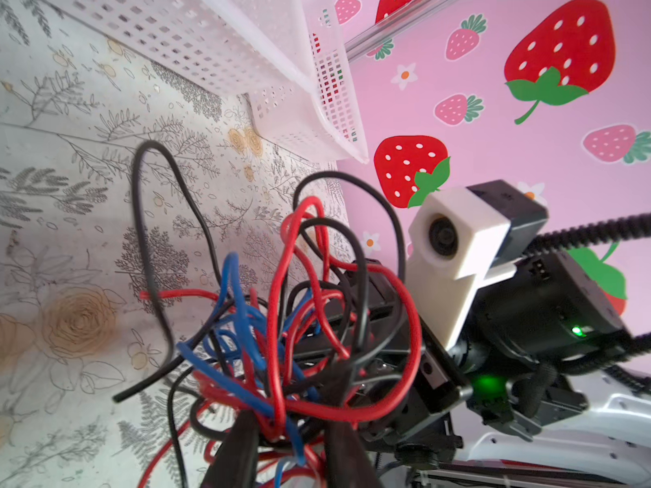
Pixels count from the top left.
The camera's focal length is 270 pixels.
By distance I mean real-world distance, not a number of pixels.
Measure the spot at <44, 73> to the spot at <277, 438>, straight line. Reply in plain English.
~23.5 centimetres
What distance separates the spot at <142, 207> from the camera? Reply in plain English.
The camera is 19.4 centimetres from the spot at <142, 207>.
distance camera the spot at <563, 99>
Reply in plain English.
I'd say 61.5 centimetres.
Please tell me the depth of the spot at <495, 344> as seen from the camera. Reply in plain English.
Around 20.1 centimetres.
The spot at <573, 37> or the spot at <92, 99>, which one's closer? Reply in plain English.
The spot at <92, 99>, by the look of it.
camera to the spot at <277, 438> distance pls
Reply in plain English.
Estimated at 7.6 centimetres.
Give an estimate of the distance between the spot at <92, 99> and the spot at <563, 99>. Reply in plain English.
I'd say 78.2 centimetres.
